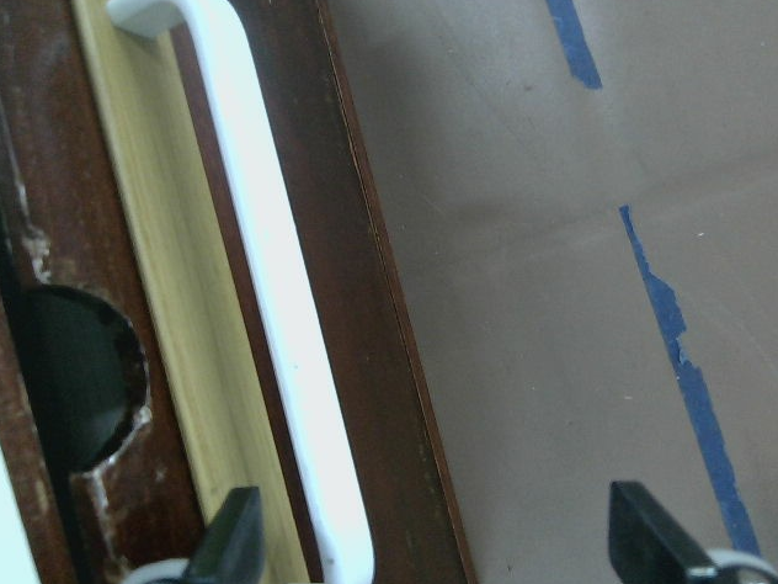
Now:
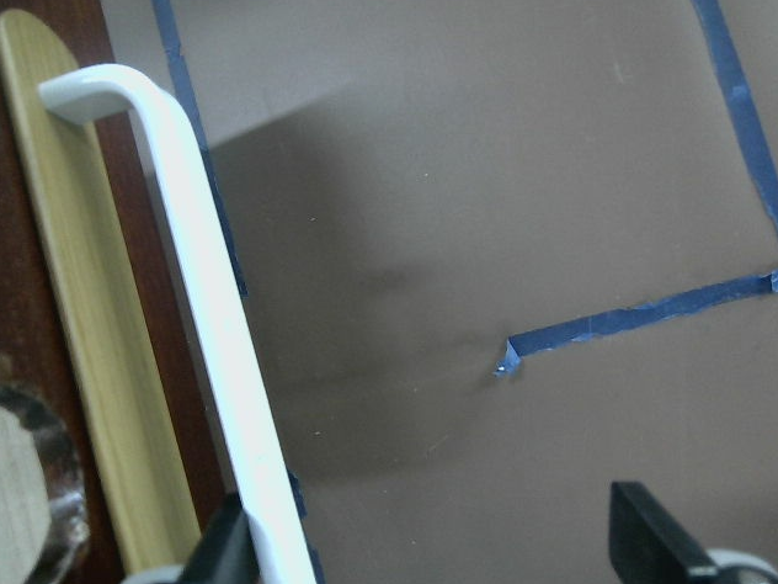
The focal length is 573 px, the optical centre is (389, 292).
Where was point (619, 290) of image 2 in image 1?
out of view
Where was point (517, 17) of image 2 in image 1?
out of view
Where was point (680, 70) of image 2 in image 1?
out of view
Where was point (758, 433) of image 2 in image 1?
out of view
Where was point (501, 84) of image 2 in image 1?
out of view
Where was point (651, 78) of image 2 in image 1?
out of view
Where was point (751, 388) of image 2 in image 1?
out of view
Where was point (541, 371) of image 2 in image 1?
out of view
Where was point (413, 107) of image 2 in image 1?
out of view
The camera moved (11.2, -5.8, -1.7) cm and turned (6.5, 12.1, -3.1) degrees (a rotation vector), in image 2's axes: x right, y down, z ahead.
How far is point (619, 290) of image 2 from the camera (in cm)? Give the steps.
Same point in image 1: out of view, so can't triangulate
Depth by eye: about 24.5 cm
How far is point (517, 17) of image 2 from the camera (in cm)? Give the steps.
Same point in image 1: out of view, so can't triangulate
Depth by eye: about 25.5 cm
